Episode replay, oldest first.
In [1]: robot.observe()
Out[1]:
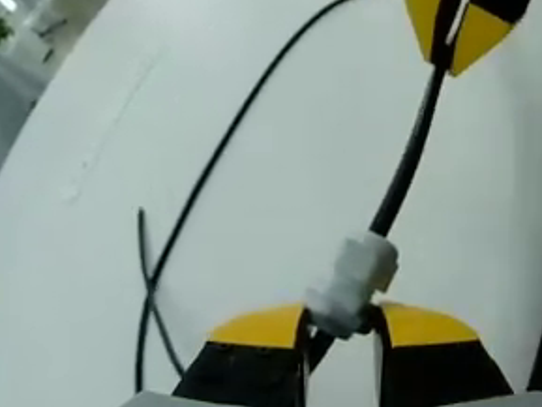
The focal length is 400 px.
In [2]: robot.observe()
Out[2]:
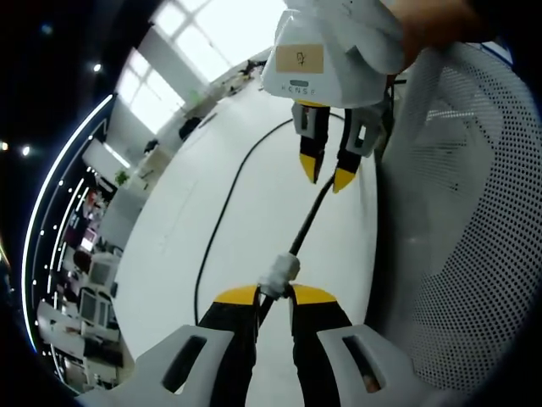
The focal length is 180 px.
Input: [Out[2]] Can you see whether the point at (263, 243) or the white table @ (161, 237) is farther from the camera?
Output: the white table @ (161, 237)
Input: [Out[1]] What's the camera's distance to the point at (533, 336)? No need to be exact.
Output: 17 cm
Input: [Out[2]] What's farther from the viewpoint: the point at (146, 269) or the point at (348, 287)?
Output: the point at (146, 269)
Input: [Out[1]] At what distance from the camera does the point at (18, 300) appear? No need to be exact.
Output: 54 cm
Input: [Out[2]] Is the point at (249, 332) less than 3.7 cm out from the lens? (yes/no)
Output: no
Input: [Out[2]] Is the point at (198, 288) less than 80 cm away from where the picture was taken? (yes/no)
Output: yes
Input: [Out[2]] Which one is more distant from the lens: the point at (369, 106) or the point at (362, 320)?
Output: the point at (362, 320)
